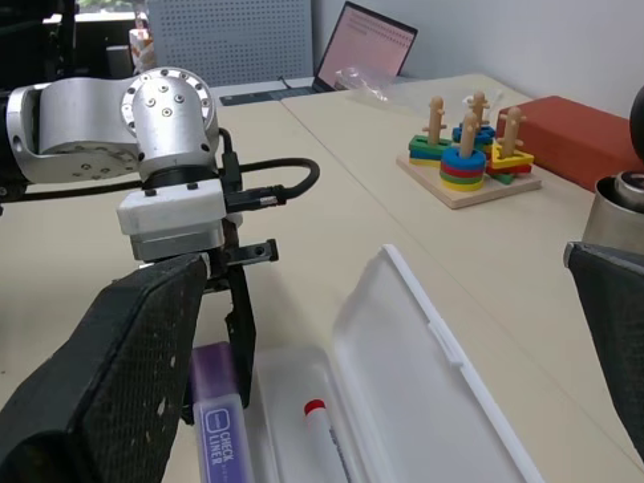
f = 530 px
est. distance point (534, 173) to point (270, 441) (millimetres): 478
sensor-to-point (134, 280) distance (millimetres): 83
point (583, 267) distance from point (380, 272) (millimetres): 236
